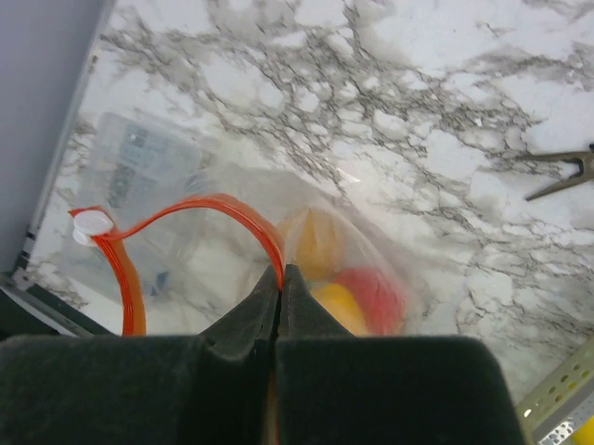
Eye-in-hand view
Given point (122,339) and point (240,258), the farther one from the lens is point (240,258).
Point (364,228) sits 38 centimeters from the camera.
The actual distance between point (364,228) and point (0,164) is close to 47 centimeters.
